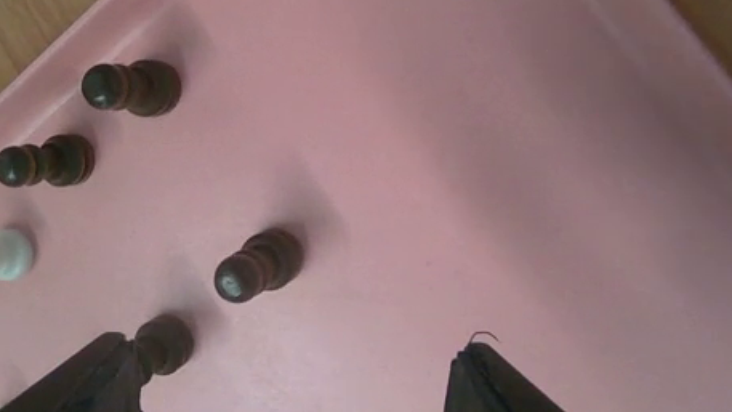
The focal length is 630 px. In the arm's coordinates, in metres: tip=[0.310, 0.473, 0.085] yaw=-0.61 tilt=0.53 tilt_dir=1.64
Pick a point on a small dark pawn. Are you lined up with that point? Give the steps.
Small dark pawn: at (64, 161)
Spot straight below the gripper: (390, 278)
Offset right in the image ~ -0.089 m
Offset up in the image ~ 0.027 m
Image right, in the arm's axes = (cos(yaw), sin(yaw)) = (cos(-0.61), sin(-0.61)) = (0.820, -0.573)
Image up, in the arm's axes = (-sin(yaw), cos(yaw)) = (0.573, 0.820)
Move = offset right * image right + offset up * image up = -0.089 * (0.820, -0.573) + 0.027 * (0.573, 0.820) = (-0.058, 0.073) m
New position = tip + move = (0.310, 0.473) + (-0.058, 0.073) = (0.252, 0.546) m
Distance to move = sqrt((-0.058)**2 + 0.073**2) = 0.093 m
Lined up (within 0.02 m)? 0.093 >= 0.02, so no
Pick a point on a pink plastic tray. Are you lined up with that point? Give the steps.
Pink plastic tray: at (442, 79)
Spot straight below the gripper: (390, 278)
Offset right in the image ~ 0.011 m
Offset up in the image ~ 0.048 m
Image right, in the arm's axes = (cos(yaw), sin(yaw)) = (cos(-0.61), sin(-0.61)) = (0.820, -0.573)
Image up, in the arm's axes = (-sin(yaw), cos(yaw)) = (0.573, 0.820)
Move = offset right * image right + offset up * image up = 0.011 * (0.820, -0.573) + 0.048 * (0.573, 0.820) = (0.037, 0.033) m
New position = tip + move = (0.310, 0.473) + (0.037, 0.033) = (0.347, 0.506) m
Distance to move = sqrt(0.037**2 + 0.033**2) = 0.050 m
Lined up (within 0.02 m)? 0.050 >= 0.02, so no
